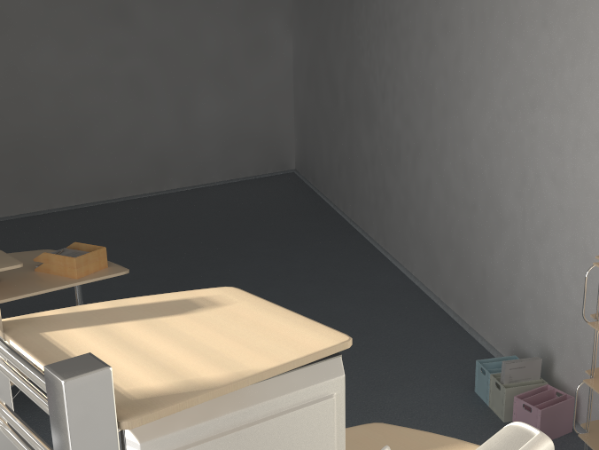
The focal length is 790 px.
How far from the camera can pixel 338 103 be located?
8259 millimetres

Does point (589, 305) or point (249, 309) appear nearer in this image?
point (249, 309)

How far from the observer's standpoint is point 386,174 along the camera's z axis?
6.82 metres

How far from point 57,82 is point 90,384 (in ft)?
26.1

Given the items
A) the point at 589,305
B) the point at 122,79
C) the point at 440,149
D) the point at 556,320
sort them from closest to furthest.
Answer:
the point at 589,305 < the point at 556,320 < the point at 440,149 < the point at 122,79

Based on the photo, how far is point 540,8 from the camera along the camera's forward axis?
4060mm

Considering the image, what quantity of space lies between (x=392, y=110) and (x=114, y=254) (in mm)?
2785

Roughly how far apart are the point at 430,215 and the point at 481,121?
1.16 meters

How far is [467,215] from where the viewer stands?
16.9 feet

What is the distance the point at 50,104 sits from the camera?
8562mm

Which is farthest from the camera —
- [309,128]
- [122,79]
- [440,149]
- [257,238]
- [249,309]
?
[309,128]

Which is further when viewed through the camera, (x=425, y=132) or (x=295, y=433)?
(x=425, y=132)

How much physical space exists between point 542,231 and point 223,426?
118 inches

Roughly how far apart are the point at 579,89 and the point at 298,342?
280cm

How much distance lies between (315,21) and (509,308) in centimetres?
529

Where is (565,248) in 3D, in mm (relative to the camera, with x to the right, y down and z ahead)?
(1369, 122, 3959)

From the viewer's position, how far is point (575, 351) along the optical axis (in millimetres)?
3927

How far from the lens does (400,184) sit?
21.3 feet

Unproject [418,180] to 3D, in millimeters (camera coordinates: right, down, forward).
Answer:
(923, -343, 6041)

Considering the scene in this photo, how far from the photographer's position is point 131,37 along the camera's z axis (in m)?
9.00

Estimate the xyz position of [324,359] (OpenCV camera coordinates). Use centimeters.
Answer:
(6, 30, 177)

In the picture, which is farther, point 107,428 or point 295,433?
point 295,433

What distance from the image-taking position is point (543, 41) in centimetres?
405
